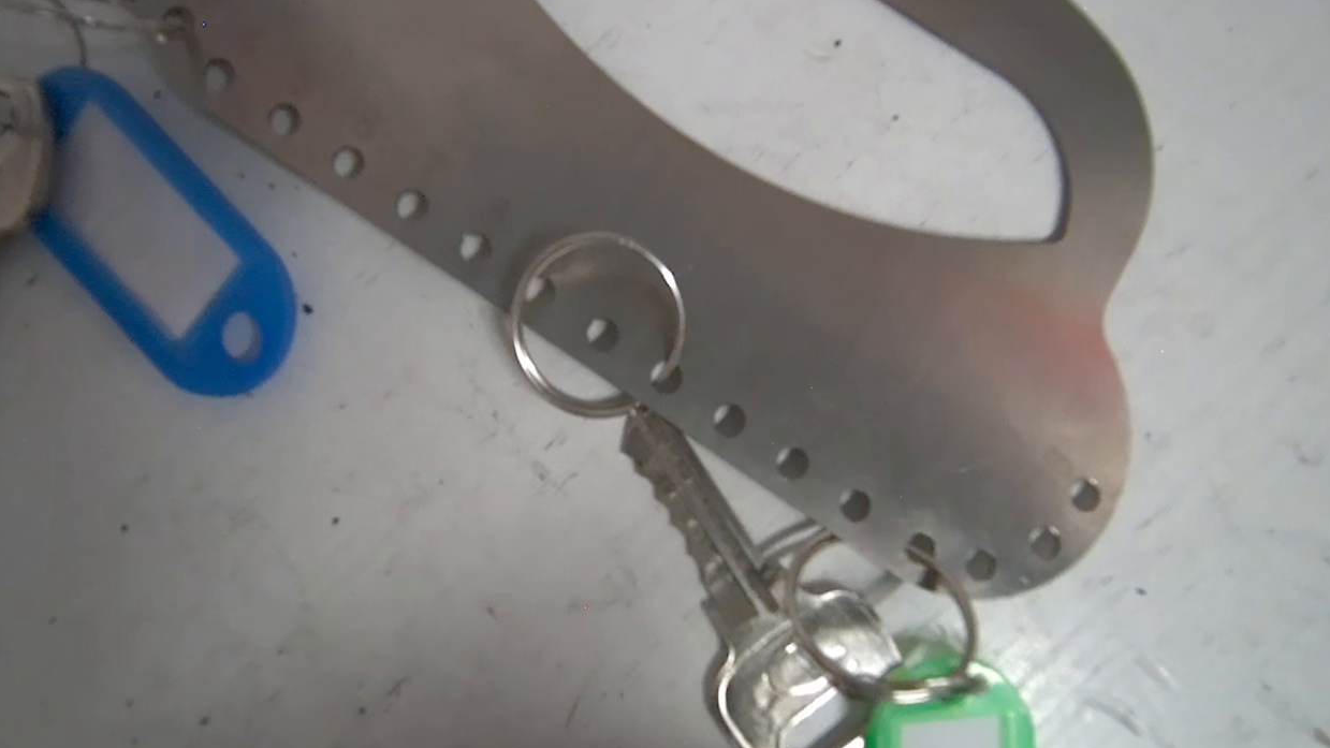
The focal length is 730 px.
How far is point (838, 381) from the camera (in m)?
0.102
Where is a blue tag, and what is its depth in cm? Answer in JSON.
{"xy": [215, 338], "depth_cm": 9.8}
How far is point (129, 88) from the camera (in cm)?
10.1
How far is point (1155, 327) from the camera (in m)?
0.103
